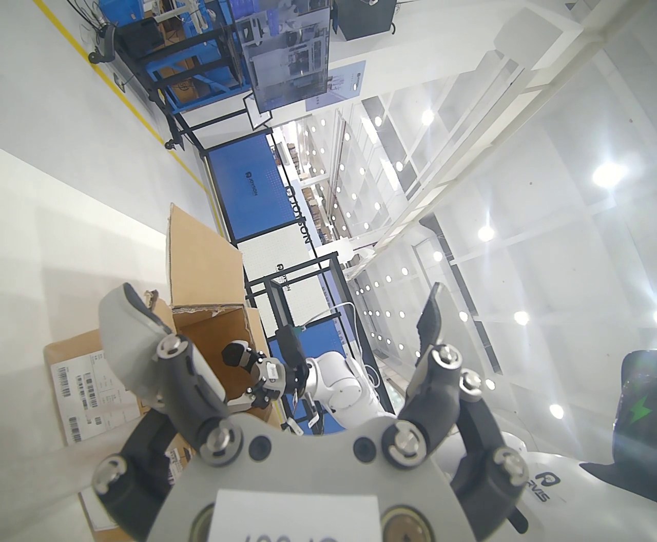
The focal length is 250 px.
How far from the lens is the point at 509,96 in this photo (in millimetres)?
3580

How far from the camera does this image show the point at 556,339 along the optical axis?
12.583ft

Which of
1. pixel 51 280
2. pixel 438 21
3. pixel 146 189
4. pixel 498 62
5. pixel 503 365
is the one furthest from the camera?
pixel 503 365

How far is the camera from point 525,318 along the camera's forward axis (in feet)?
13.556

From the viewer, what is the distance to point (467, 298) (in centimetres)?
499.3

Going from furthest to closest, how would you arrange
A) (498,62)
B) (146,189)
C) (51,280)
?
(498,62) > (146,189) > (51,280)

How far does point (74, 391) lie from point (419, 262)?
6017 mm

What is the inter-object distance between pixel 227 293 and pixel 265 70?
2685 mm

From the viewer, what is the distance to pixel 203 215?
117.11 inches

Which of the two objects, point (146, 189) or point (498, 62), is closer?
point (146, 189)

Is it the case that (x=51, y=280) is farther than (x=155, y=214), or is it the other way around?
(x=155, y=214)

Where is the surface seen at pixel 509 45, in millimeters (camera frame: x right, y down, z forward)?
(2799, -3286, 3139)

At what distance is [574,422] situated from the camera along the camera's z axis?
3688mm

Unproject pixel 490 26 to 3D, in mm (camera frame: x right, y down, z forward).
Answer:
(2517, -3535, 3114)

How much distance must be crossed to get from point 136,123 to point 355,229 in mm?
4641

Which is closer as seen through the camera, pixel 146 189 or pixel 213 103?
pixel 146 189

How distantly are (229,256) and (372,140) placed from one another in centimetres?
539.1

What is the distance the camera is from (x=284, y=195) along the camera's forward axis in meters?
3.538

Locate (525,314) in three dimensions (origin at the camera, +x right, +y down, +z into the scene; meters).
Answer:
(3.707, 0.684, 4.132)

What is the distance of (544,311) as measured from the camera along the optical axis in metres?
3.925

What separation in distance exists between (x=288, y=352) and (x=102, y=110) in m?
2.186

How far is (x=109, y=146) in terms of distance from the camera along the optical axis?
1529mm

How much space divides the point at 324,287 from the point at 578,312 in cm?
400.8
